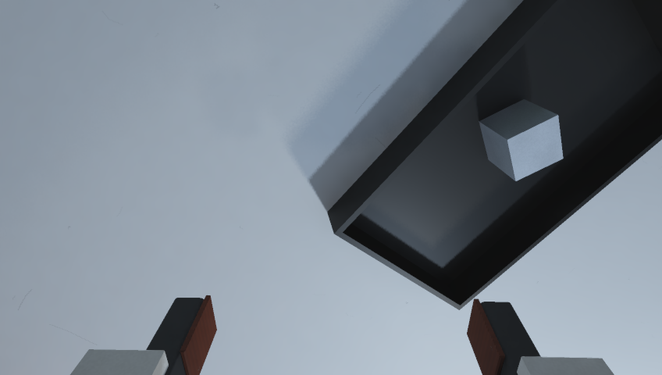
I'm wondering how far the cube located at (522, 139) is from point (258, 303). Answer in mm. Leave out the unit. Answer: 206
Depth reading at the cube located at (522, 139)? Answer in mm. Leave out the unit. Answer: 206
Depth estimate for the tray located at (453, 180), please. Answer in mm. Leave out the unit. Answer: 248
Is point (258, 303) nearer to the camera than point (8, 153), or the other way round? Answer: point (8, 153)
I want to know how far point (546, 221) is from the camera. Answer in mm. Leave out the unit. Answer: 262
How far is the tray located at (453, 180) away from point (363, 128)? Answer in mm. Leave out the unit. Answer: 74
What's the camera's distance to point (363, 128)? Answer in mm. Leave out the unit. Answer: 221
